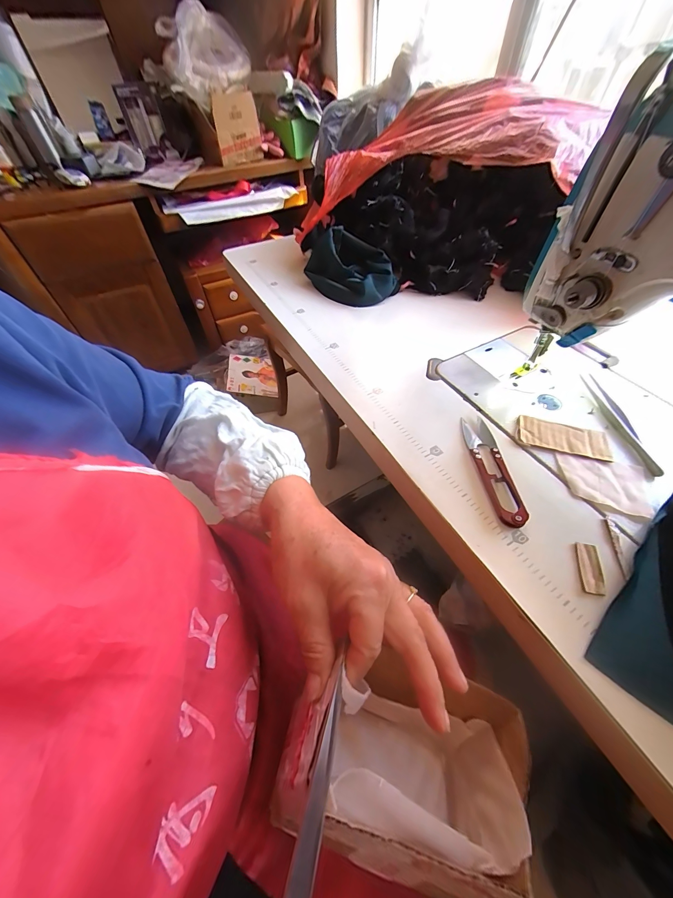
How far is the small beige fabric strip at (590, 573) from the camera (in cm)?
23.0
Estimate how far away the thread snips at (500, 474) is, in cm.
28.5
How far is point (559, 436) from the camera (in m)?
0.302
